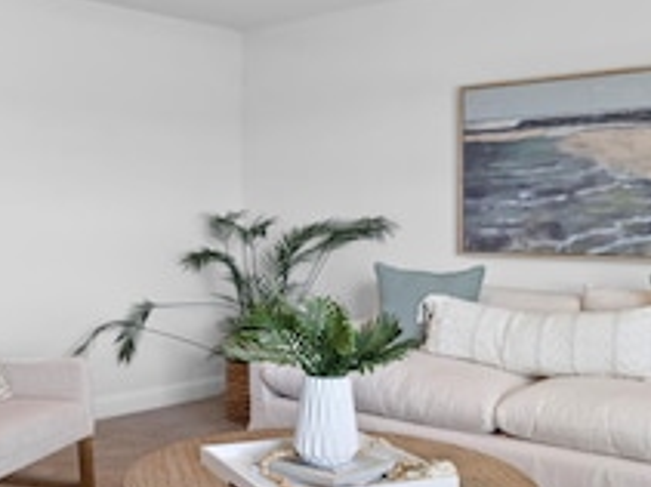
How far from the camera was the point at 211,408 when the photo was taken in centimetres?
504

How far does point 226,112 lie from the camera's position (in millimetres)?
5418

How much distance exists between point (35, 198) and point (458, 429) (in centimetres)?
231

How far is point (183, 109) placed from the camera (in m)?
5.16

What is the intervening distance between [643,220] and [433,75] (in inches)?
49.4

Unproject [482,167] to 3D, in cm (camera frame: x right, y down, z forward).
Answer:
(73, -36, 449)

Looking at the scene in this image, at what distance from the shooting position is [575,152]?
4.22m

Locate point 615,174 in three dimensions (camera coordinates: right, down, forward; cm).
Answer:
(122, -30, 412)

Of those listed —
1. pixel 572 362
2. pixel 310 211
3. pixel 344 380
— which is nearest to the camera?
pixel 344 380

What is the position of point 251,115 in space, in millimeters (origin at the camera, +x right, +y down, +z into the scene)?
(-469, -773, 5457)

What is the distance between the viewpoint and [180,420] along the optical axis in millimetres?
4705

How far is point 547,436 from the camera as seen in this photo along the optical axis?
128 inches

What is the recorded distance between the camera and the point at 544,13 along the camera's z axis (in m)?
4.30

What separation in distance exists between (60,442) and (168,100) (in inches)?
98.2

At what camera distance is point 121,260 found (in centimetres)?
484

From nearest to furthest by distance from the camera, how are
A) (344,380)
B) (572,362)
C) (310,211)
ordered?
1. (344,380)
2. (572,362)
3. (310,211)

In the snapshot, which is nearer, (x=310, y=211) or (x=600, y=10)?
(x=600, y=10)

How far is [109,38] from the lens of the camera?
4.73m

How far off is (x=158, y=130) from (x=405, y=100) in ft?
4.48

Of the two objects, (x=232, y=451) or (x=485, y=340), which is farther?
(x=485, y=340)

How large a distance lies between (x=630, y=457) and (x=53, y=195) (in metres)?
2.87

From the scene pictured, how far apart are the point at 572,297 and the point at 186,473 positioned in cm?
218
